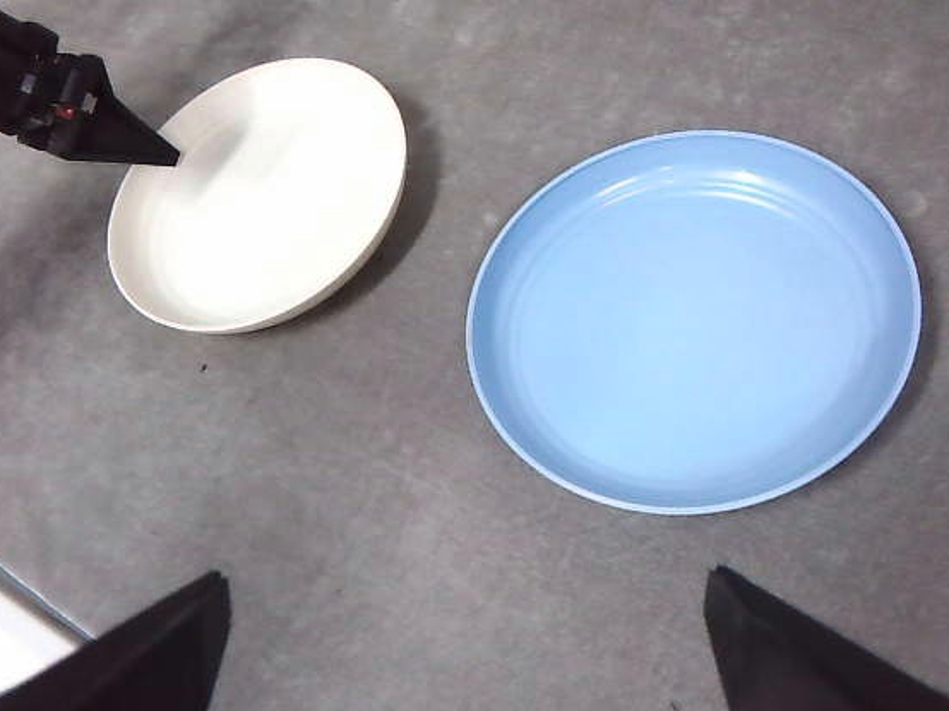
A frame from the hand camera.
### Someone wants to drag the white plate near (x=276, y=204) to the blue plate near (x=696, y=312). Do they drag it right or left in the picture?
right

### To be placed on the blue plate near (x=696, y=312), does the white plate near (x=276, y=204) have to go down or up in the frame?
down

